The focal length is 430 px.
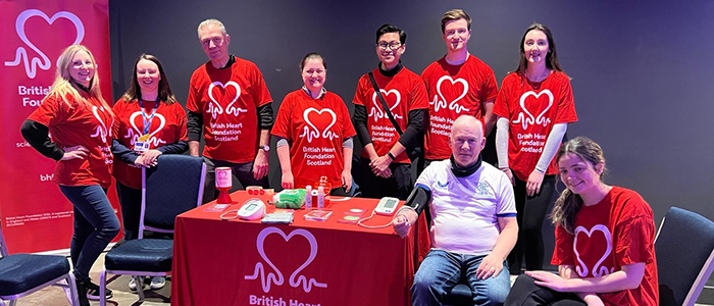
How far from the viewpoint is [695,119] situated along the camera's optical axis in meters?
3.11

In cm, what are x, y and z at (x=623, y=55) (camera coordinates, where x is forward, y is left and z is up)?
(316, -194, 71)

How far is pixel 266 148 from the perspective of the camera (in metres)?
3.20

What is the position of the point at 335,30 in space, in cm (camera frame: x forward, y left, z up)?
(362, 18, 103)

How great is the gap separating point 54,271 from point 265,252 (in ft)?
3.68

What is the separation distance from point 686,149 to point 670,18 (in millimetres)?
943

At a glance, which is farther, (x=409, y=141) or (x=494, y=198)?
(x=409, y=141)

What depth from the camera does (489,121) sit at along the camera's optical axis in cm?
308

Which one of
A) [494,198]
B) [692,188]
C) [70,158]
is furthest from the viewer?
[692,188]

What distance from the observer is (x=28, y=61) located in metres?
3.44

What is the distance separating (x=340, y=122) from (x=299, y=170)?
426 millimetres

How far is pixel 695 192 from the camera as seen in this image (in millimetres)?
3164

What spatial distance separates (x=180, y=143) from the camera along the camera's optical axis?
10.4 feet

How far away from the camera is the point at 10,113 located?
3428 mm

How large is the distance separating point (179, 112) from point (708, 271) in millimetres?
3136

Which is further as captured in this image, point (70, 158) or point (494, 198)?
point (70, 158)

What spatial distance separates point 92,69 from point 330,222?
76.4 inches

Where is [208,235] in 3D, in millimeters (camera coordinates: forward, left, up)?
(2242, 767, -424)

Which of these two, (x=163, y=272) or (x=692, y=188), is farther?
(x=692, y=188)

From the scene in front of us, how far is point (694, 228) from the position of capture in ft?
5.71

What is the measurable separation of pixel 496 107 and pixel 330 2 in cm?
163

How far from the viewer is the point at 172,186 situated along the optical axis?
280 cm

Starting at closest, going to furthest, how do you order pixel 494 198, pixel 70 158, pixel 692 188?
1. pixel 494 198
2. pixel 70 158
3. pixel 692 188
